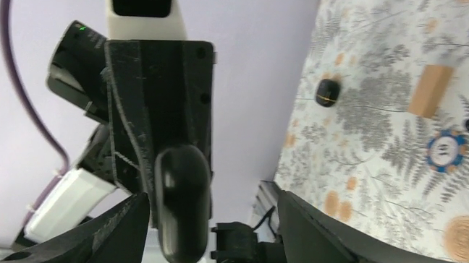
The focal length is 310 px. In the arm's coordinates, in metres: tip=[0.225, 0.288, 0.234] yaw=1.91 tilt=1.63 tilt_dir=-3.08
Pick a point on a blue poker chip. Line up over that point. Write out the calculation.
Blue poker chip: pixel (447, 147)
Going straight down, the gripper lands at: (213, 197)
Offset right in the image ≈ -0.003 m
Offset up in the image ≈ 0.129 m
Image right, in the arm's axes = (cos(yaw), sin(yaw)) = (cos(1.91), sin(1.91)) = (-0.333, 0.943)
Image up, in the arm's axes = (-sin(yaw), cos(yaw)) = (-0.943, -0.333)
Move = offset right × image right + offset up × image up = -0.003 × (-0.333, 0.943) + 0.129 × (-0.943, -0.333) = (-0.121, -0.046) m
New position = tip + move = (0.225, 0.288) + (-0.121, -0.046) = (0.104, 0.242) m
Distance to move = √((-0.121)² + (-0.046)²) = 0.129 m
Lined up before moving (within 0.02 m)? 0.129 ≥ 0.02, so no
